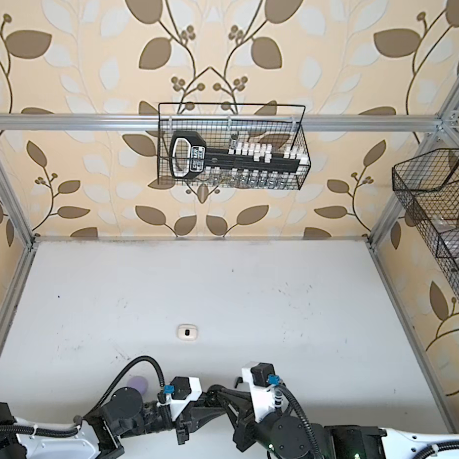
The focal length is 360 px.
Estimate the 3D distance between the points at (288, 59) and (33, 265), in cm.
92.3
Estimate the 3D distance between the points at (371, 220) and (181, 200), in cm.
63.0
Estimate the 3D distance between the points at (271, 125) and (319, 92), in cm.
13.2
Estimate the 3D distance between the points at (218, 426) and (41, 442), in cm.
33.5
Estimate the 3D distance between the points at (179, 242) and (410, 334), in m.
0.74
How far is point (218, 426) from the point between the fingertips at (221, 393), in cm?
6.9
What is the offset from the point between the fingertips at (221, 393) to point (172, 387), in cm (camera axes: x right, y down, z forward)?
-9.0, -3.2, -6.9
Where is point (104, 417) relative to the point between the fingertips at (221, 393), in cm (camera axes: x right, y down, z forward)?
-20.3, 1.3, -8.5
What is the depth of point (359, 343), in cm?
98.0
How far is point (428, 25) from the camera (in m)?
0.78
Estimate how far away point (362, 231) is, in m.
1.24
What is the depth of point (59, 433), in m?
0.55
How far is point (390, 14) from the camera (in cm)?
76.4
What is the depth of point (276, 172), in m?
0.88
